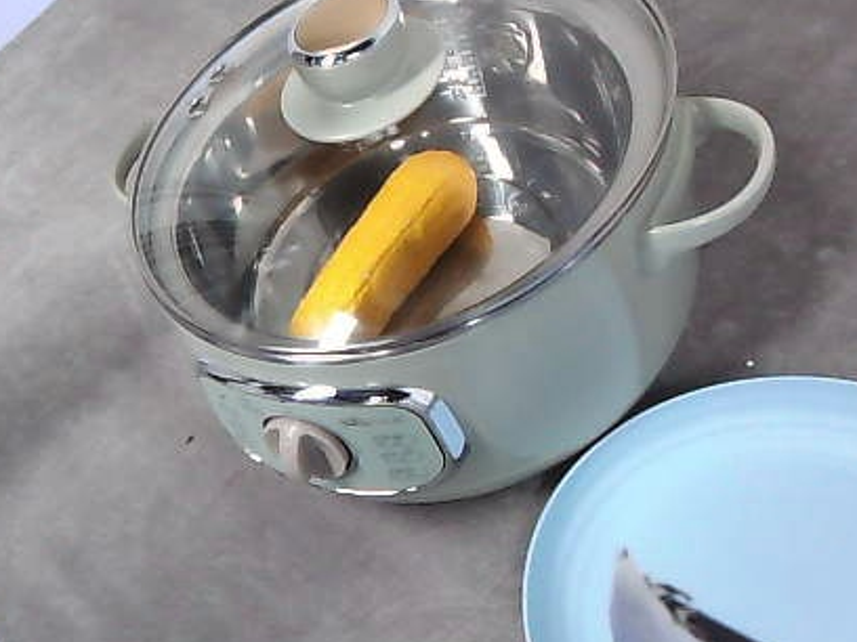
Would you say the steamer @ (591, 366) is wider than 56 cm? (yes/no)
no
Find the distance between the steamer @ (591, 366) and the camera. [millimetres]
The depth is 380 mm.
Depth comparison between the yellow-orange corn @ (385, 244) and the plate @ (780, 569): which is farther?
The yellow-orange corn.
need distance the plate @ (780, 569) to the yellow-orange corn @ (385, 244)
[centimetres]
It's about 21.6 cm.
